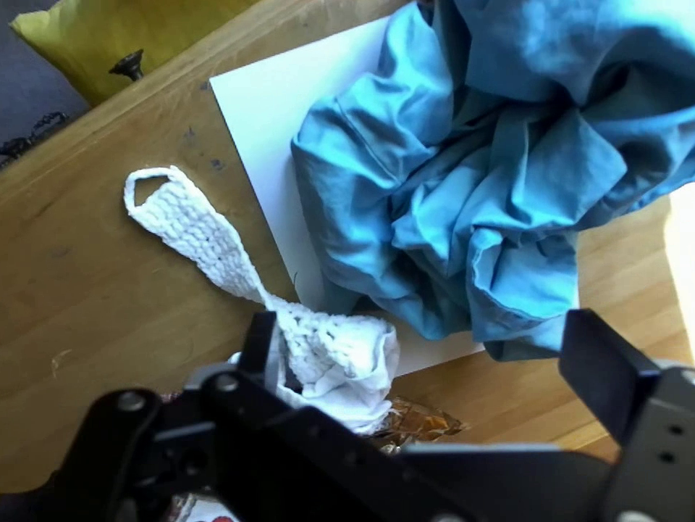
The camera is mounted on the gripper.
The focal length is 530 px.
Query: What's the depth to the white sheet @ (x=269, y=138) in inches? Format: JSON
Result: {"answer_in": 13.6}
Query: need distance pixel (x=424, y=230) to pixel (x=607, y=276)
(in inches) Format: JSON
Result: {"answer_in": 8.7}
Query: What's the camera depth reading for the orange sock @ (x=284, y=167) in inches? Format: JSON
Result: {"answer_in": null}
